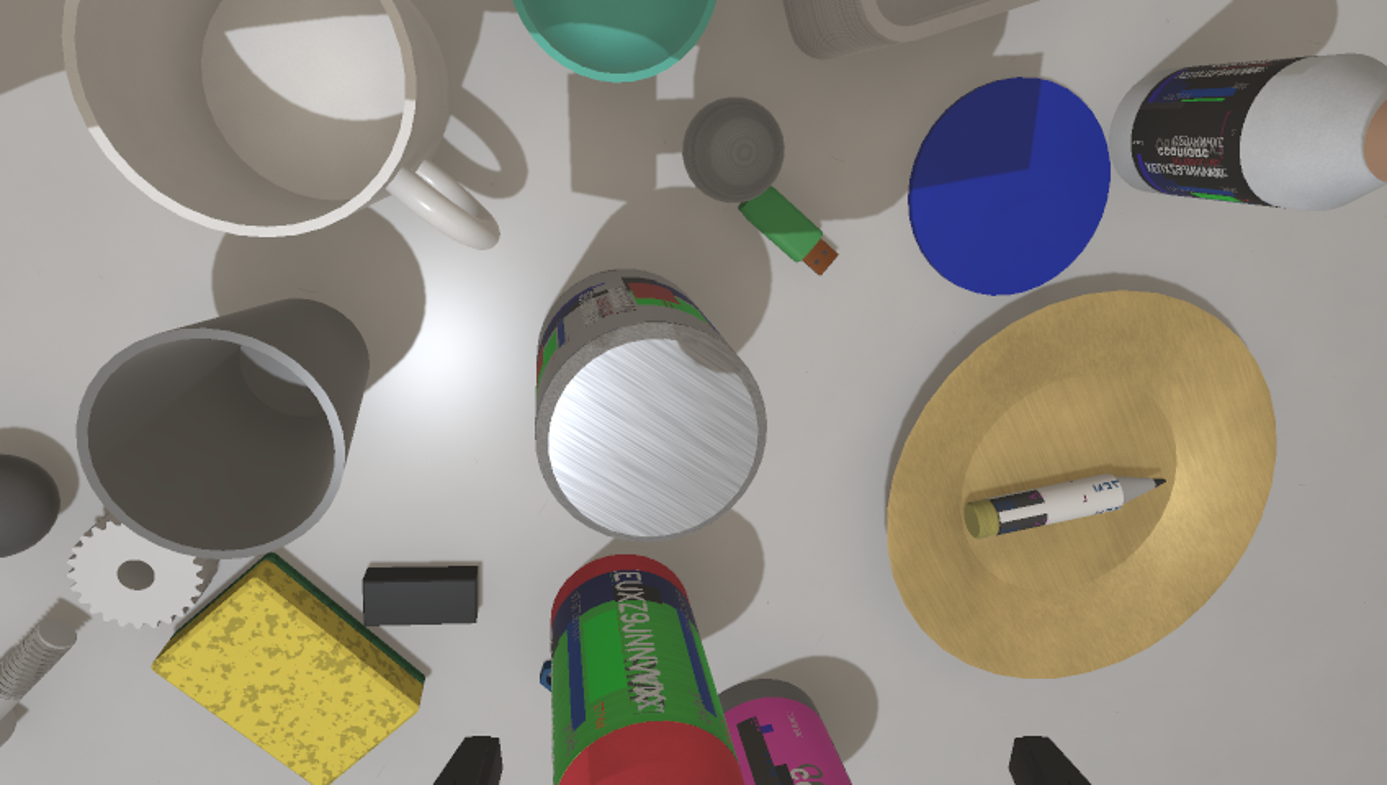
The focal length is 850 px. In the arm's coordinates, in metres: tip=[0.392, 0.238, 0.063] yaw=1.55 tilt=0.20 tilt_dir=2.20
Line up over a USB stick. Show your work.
USB stick: pixel (789, 229)
Spot straight below the gripper: (656, 455)
Gap right in the picture ≈ 0.069 m
Gap up in the picture ≈ 0.057 m
Picture right, in the arm's axes = (cos(yaw), sin(yaw)) = (cos(1.55), sin(1.55)) = (0.021, 1.000)
Picture up, in the arm's axes = (-sin(yaw), cos(yaw)) = (-1.000, 0.021)
Move = gap right × picture right + gap up × picture up = 0.069 × (0.021, 1.000) + 0.057 × (-1.000, 0.021) = (-0.056, 0.070) m
Target = tip + move = (0.392, 0.238) + (-0.056, 0.070) = (0.336, 0.308) m
Length of the move = √((-0.056)² + 0.070²) = 0.090 m
Lined up before the move (within 0.02 m)? 0.090 ≥ 0.02, so no
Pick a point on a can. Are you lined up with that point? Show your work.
Can: pixel (643, 409)
Spot straight below the gripper: (656, 455)
Gap right in the picture ≈ -0.003 m
Gap up in the picture ≈ 0.016 m
Picture right, in the arm's axes = (cos(yaw), sin(yaw)) = (cos(1.55), sin(1.55)) = (0.021, 1.000)
Picture up, in the arm's axes = (-sin(yaw), cos(yaw)) = (-1.000, 0.021)
Move = gap right × picture right + gap up × picture up = -0.003 × (0.021, 1.000) + 0.016 × (-1.000, 0.021) = (-0.016, -0.003) m
Target = tip + move = (0.392, 0.238) + (-0.016, -0.003) = (0.376, 0.235) m
Length of the move = √((-0.016)² + (-0.003)²) = 0.016 m
Lined up (within 0.02 m)? 0.016 < 0.02, so yes
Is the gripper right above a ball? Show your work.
Ball: pixel (733, 149)
Spot straight below the gripper: (656, 455)
Gap right in the picture ≈ 0.038 m
Gap up in the picture ≈ 0.091 m
Picture right, in the arm's axes = (cos(yaw), sin(yaw)) = (cos(1.55), sin(1.55)) = (0.021, 1.000)
Picture up, in the arm's axes = (-sin(yaw), cos(yaw)) = (-1.000, 0.021)
Move = gap right × picture right + gap up × picture up = 0.038 × (0.021, 1.000) + 0.091 × (-1.000, 0.021) = (-0.090, 0.040) m
Target = tip + move = (0.392, 0.238) + (-0.090, 0.040) = (0.302, 0.278) m
Length of the move = √((-0.090)² + 0.040²) = 0.098 m
Lined up (within 0.02 m)? 0.098 ≥ 0.02, so no
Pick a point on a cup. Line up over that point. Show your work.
Cup: pixel (226, 427)
Spot straight below the gripper: (656, 455)
Gap right in the picture ≈ -0.152 m
Gap up in the picture ≈ -0.010 m (as if seen from straight overhead; perspective puts the point's pixel above the landing spot)
Picture right, in the arm's axes = (cos(yaw), sin(yaw)) = (cos(1.55), sin(1.55)) = (0.021, 1.000)
Picture up, in the arm's axes = (-sin(yaw), cos(yaw)) = (-1.000, 0.021)
Move = gap right × picture right + gap up × picture up = -0.152 × (0.021, 1.000) + (-0.010) × (-1.000, 0.021) = (0.007, -0.152) m
Target = tip + move = (0.392, 0.238) + (0.007, -0.152) = (0.399, 0.086) m
Length of the move = √(0.007² + (-0.152)²) = 0.152 m
Lined up before the move (within 0.02 m)? 0.152 ≥ 0.02, so no
